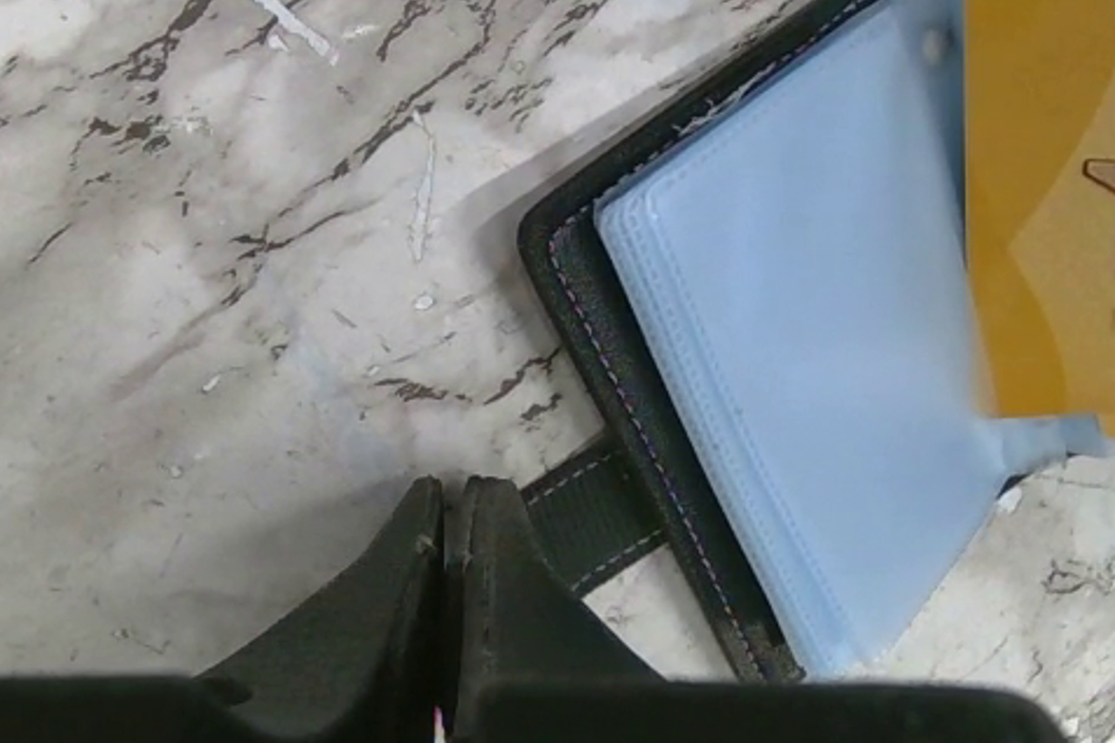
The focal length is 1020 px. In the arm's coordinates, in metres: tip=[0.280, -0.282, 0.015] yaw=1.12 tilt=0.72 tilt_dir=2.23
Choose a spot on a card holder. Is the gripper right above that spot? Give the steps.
Card holder: pixel (756, 297)
Spot straight below the gripper: (448, 491)
Gap right in the picture ≈ 0.044 m
Gap up in the picture ≈ 0.028 m
Picture right, in the arm's axes = (cos(yaw), sin(yaw)) = (cos(1.12), sin(1.12)) = (0.436, 0.900)
Picture up, in the arm's axes = (-sin(yaw), cos(yaw)) = (-0.900, 0.436)
Move = gap right · picture right + gap up · picture up = 0.044 · (0.436, 0.900) + 0.028 · (-0.900, 0.436) = (-0.006, 0.052) m
Target = tip + move = (0.280, -0.282) + (-0.006, 0.052) = (0.274, -0.230) m
Distance to move = √((-0.006)² + 0.052²) = 0.052 m
Lined up (within 0.02 m)? 0.052 ≥ 0.02, so no
